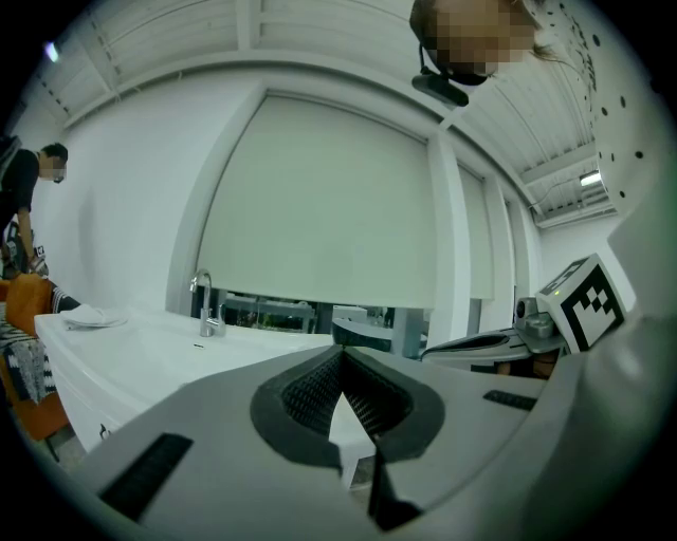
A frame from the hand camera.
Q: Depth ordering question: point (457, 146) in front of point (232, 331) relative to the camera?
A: No
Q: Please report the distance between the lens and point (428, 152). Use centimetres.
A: Depth: 120 cm.
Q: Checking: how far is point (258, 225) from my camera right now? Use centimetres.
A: 79 cm.
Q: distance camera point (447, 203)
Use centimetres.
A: 103 cm.
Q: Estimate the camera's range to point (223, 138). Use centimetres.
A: Point (223, 138) sits about 66 cm away.
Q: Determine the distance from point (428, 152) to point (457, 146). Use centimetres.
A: roughly 44 cm
